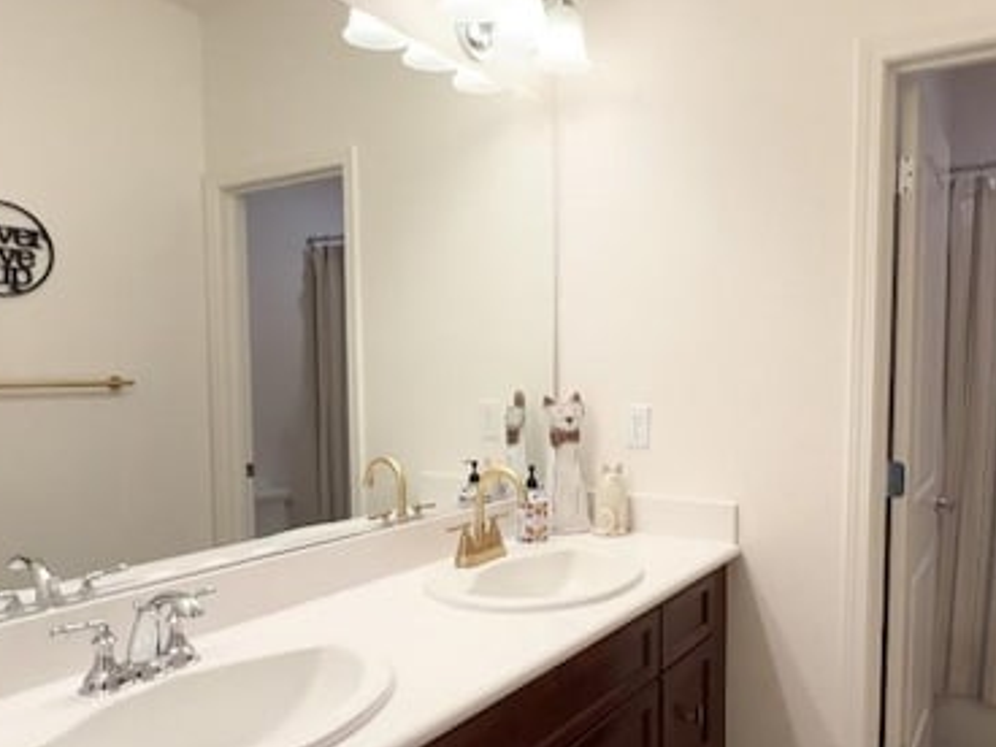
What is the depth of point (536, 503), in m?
1.927
